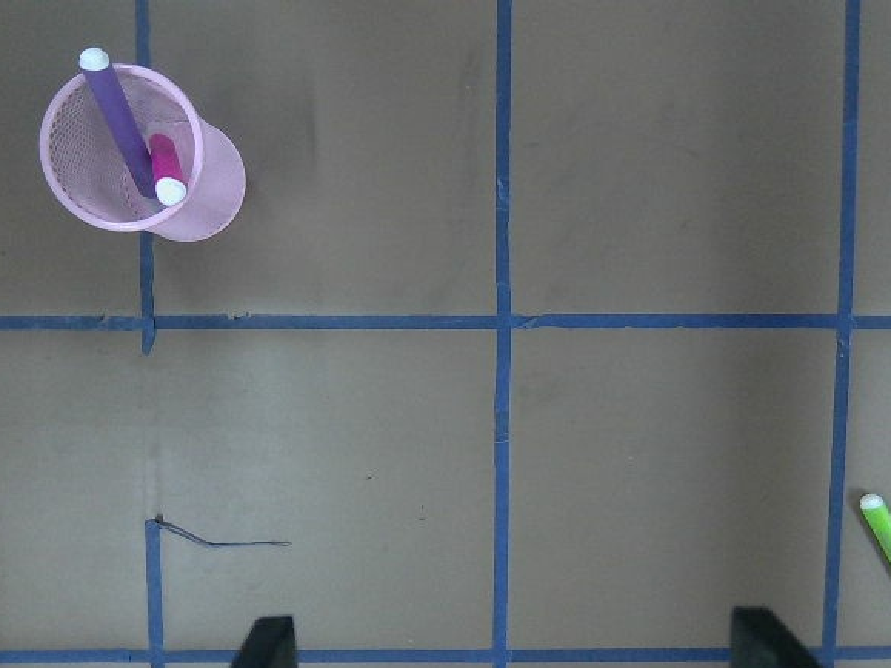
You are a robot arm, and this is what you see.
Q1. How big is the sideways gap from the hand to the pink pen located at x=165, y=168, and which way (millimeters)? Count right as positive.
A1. -180

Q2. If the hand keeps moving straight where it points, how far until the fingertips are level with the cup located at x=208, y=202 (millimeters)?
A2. 284

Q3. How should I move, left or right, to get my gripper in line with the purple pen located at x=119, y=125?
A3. left

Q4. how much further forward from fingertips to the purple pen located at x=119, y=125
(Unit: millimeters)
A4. 241

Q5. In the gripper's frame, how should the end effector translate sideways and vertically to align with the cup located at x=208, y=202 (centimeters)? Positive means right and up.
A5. [-16.1, 12.7]

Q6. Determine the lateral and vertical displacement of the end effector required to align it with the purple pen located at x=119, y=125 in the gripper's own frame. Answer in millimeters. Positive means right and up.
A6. [-193, 163]

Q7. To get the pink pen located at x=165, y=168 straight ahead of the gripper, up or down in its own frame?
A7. up

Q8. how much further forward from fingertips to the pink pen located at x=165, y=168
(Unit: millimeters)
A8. 269

